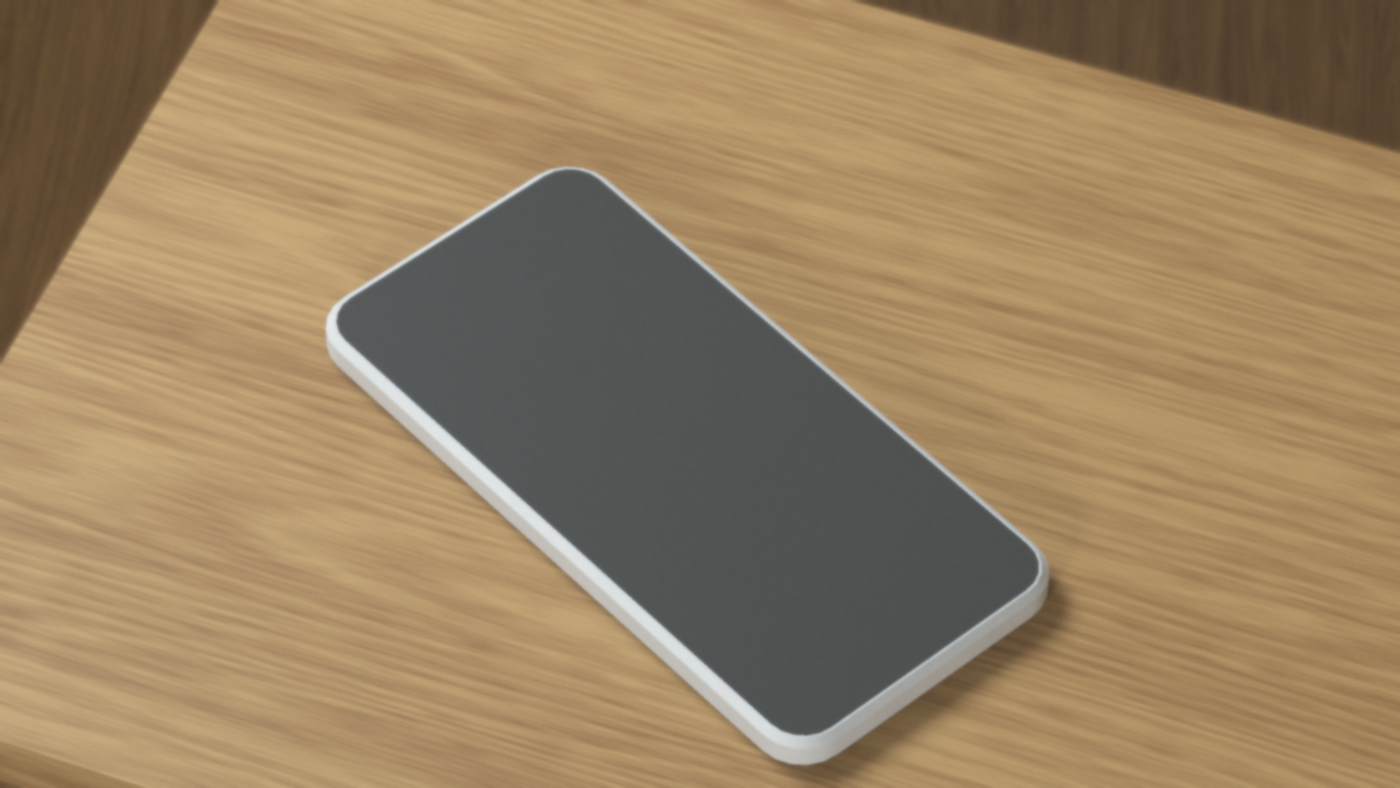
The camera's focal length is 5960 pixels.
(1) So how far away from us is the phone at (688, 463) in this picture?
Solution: The camera sees the phone at (688, 463) at a depth of 3.9 ft.
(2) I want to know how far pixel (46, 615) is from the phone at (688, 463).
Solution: Measured point to point, pixel (46, 615) and the phone at (688, 463) are 0.4 ft apart.
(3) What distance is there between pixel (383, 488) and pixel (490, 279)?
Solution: The Euclidean distance from pixel (383, 488) to pixel (490, 279) measures 0.2 ft.
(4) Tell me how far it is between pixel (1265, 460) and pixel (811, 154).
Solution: Measured in 3D, the distance from pixel (1265, 460) to pixel (811, 154) is 0.4 ft.
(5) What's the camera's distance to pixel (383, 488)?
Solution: The scene depth at pixel (383, 488) is 3.9 ft.
